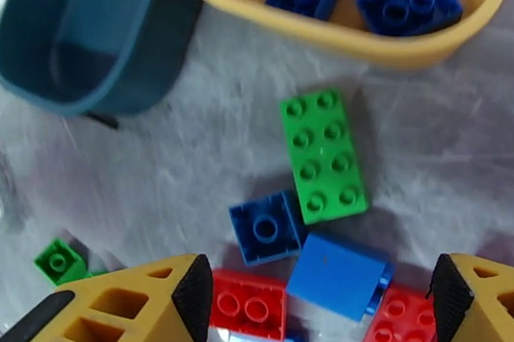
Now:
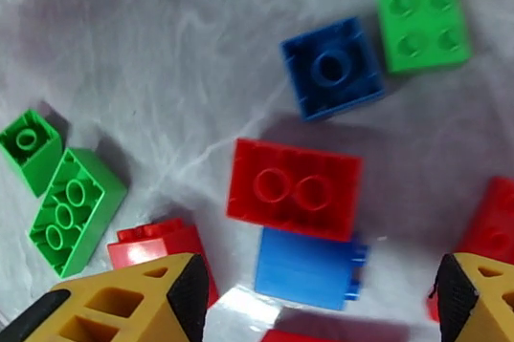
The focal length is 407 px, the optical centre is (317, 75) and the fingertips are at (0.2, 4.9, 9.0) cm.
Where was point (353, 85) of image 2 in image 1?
[281, 239]
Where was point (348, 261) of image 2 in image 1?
out of view
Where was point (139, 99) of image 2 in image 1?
[137, 235]
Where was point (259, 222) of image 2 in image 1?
[224, 327]
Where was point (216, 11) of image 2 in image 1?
[182, 170]
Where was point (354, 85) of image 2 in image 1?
[281, 239]
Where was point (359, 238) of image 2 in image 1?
[301, 335]
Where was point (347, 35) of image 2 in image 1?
[274, 203]
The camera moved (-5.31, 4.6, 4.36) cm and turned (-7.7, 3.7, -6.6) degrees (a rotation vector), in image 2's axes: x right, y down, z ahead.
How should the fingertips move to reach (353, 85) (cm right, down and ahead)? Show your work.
Match in image 1: (281, 239)
Lens distortion: small
With the camera's turn undone = (281, 239) rotated by (7.7, -3.7, 6.6) degrees = (241, 173)
Shift in x = 241 - 353 = -112 px
Pixels from centre = 241 - 317 = -76 px
Depth = (focal length × move right - pixels from centre × move ahead) / shift = (407 × (-5.31) - (-76) × 4.36) / (-112) = (-2161.17 - (-331.36)) / (-112) = -1829.81 / (-112) = 16.3 cm
Right of the camera = (x - centre x) × depth / focal length = (353 - 317) × 16.3 / 407 = 1.4 cm
Down from the camera = (y - centre y) × depth / focal length = (85 - 75) × 16.3 / 407 = 0.4 cm
From the fingertips = (right, down, depth) - fingertips = (1.4, 0.4, 16.3) - (0.2, 4.9, 9.0) = (1.2, -4.5, 7.3) cm
Between the fingers? no
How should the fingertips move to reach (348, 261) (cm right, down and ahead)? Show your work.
Match in image 1: out of view, so can't triangulate
Estimated depth ≈ 14.3 cm
Right of the camera ≈ 1.2 cm
Down from the camera ≈ 7.1 cm
From the fingertips = (right, down, depth) - fingertips = (1.2, 7.1, 14.3) - (0.2, 4.9, 9.0) = (1.0, 2.2, 5.3) cm
Between the fingers? no
